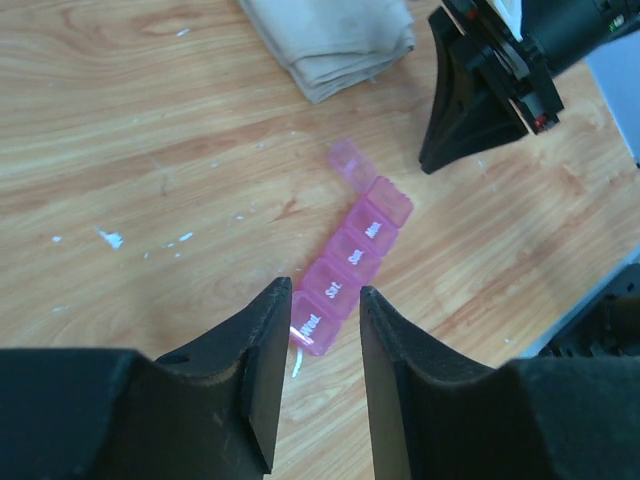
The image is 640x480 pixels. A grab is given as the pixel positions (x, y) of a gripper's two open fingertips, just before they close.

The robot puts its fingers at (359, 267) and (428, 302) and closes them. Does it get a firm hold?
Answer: No

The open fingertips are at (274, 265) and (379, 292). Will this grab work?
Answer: Yes

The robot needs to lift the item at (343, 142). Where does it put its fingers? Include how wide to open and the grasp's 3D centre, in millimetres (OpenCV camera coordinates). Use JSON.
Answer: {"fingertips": [[310, 228], [389, 263]], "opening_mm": 71, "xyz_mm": [19, 2, 296]}

